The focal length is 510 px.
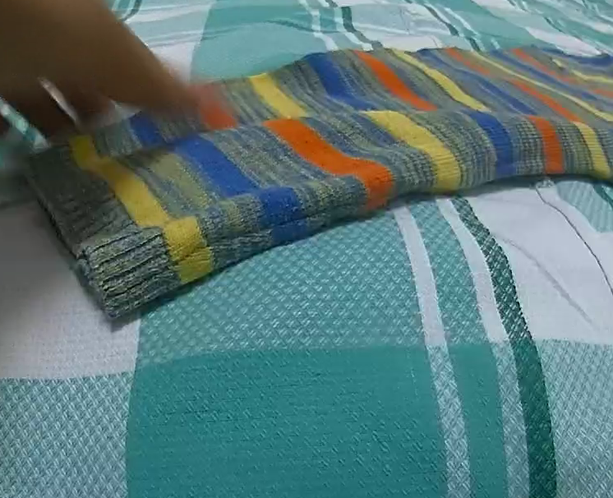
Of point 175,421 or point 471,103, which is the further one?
point 471,103

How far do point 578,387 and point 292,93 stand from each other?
16.5 cm

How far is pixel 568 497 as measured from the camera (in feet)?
0.280

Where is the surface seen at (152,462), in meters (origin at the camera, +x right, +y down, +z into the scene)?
(-0.031, 0.041, 0.091)

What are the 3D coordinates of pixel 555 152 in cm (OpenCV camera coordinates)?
(10.2, -4.5, 19.2)

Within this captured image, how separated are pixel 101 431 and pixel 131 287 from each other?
39 millimetres

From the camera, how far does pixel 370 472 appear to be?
0.090 metres

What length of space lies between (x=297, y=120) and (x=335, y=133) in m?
0.017

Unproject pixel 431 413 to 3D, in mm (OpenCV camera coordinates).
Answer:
(27, 34, 101)

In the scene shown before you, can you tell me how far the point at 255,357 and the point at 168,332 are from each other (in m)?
0.023

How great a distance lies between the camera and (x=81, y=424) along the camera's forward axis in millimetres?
97

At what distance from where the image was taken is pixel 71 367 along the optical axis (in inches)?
4.27

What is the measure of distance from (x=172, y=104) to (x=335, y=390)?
105 millimetres

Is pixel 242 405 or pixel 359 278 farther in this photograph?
pixel 359 278

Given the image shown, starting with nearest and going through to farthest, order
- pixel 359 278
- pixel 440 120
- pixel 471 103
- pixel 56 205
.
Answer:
pixel 359 278
pixel 56 205
pixel 440 120
pixel 471 103

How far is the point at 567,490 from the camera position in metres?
0.087

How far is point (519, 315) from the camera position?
0.407 feet

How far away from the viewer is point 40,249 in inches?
5.58

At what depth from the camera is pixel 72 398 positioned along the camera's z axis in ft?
0.335

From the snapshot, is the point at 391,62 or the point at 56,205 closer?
the point at 56,205

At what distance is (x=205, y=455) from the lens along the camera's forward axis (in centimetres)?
9.3

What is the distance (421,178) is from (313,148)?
3.7 centimetres

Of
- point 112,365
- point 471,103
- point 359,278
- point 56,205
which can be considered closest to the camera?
point 112,365
